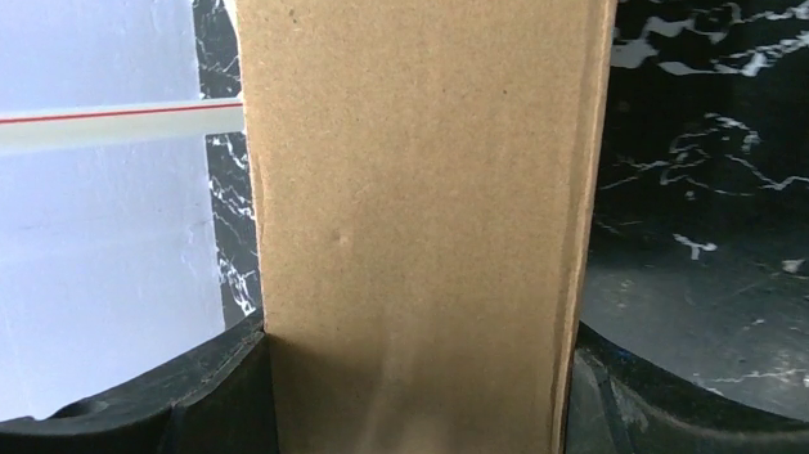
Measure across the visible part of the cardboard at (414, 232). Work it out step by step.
Real size ~ 5.8 cm
Edge pixels: (257, 232), (587, 232)
Apparent size = 587 - 257 = 330 px
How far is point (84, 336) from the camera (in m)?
0.640
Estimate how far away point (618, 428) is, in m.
0.083
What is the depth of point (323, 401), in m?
0.110
